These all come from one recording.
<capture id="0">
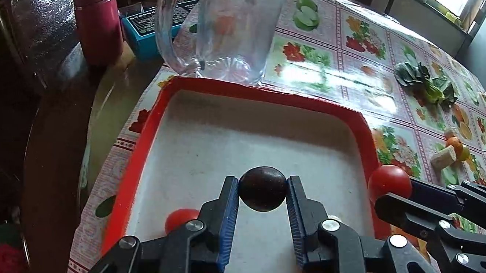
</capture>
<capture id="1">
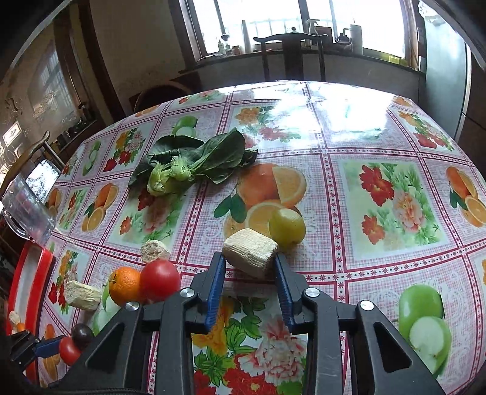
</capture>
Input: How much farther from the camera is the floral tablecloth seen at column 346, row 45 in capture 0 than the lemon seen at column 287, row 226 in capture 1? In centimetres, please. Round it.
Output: 23 centimeters.
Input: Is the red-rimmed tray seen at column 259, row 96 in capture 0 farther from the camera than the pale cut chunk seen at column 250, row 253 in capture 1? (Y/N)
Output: Y.
